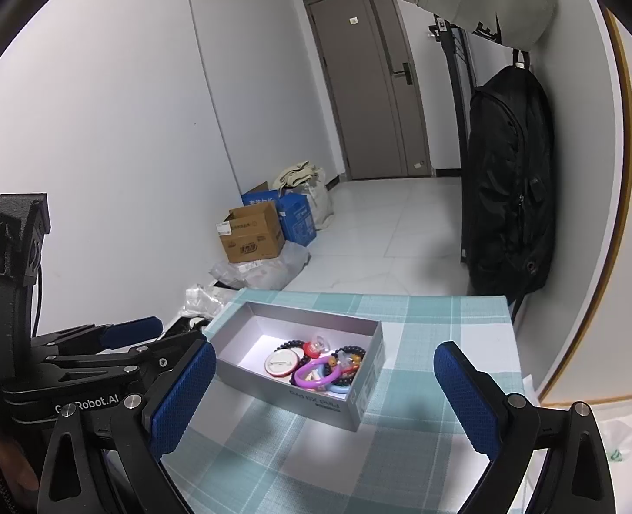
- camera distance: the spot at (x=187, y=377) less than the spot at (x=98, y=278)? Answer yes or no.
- yes
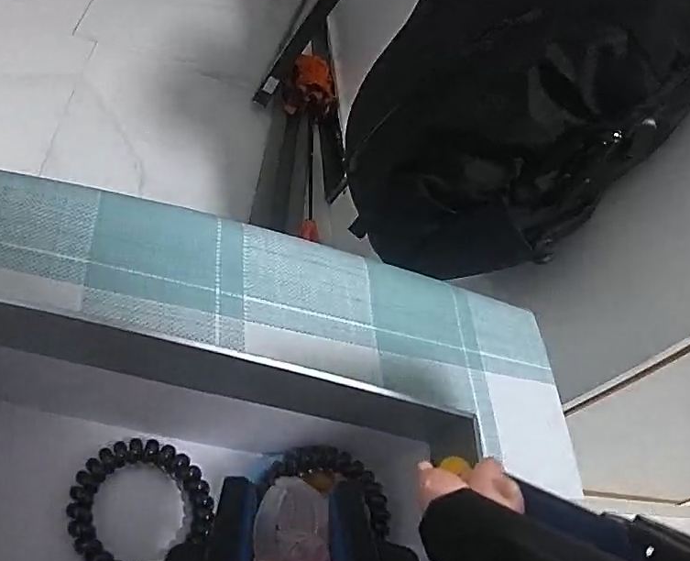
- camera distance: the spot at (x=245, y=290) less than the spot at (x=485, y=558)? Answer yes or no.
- no
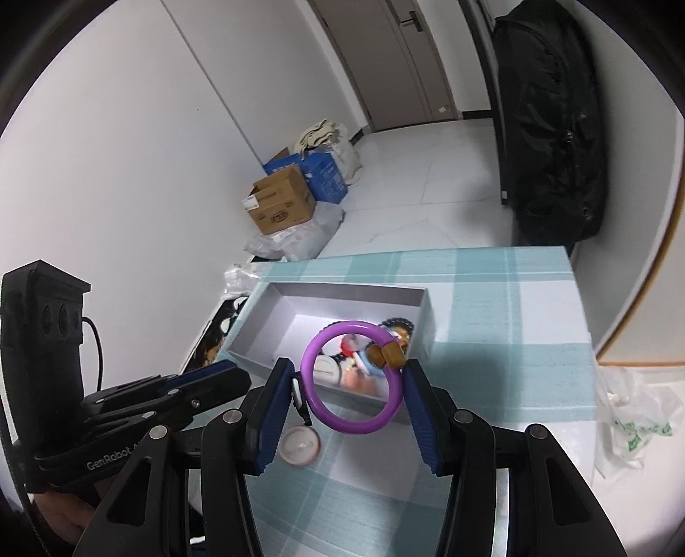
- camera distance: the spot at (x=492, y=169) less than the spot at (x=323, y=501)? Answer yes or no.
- no
